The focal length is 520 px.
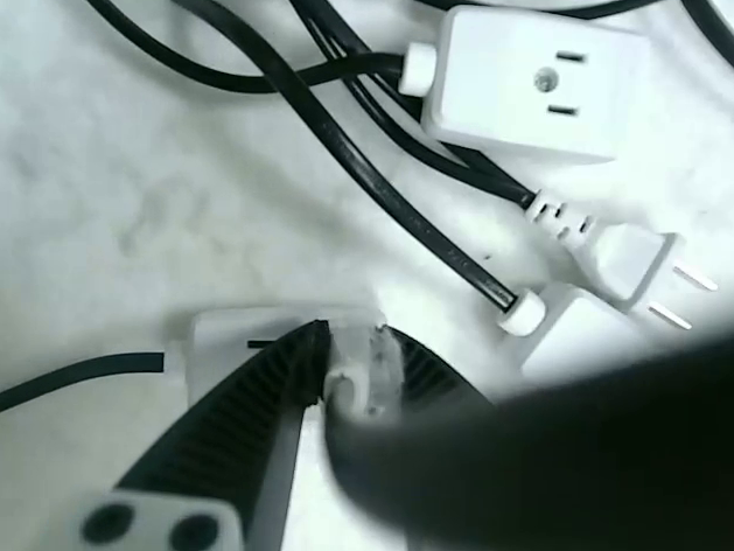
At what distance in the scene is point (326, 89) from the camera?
0.391 feet

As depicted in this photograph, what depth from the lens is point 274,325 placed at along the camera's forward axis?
131 mm

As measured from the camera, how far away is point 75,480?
5.53 inches

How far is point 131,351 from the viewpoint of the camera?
0.435 ft

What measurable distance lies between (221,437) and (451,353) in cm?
6.1

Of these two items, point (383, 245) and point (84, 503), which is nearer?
point (84, 503)

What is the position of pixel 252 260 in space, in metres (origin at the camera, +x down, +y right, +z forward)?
(-0.004, -0.028, 0.128)

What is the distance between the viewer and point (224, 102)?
12.0 cm

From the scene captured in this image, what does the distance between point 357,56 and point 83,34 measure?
2.41 inches

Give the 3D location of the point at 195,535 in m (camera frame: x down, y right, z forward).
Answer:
(0.035, -0.023, 0.072)

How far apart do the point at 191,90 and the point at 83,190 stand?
0.04m

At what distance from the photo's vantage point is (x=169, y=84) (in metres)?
0.12

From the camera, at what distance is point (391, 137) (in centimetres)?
12.0

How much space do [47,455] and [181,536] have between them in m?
0.09

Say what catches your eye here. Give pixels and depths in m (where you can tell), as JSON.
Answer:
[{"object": "flat white block", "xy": [228, 333], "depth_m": 0.131}, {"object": "white outlet socket", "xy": [524, 82]}, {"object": "loose two-prong plug", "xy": [623, 260]}]

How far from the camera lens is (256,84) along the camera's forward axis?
0.378ft
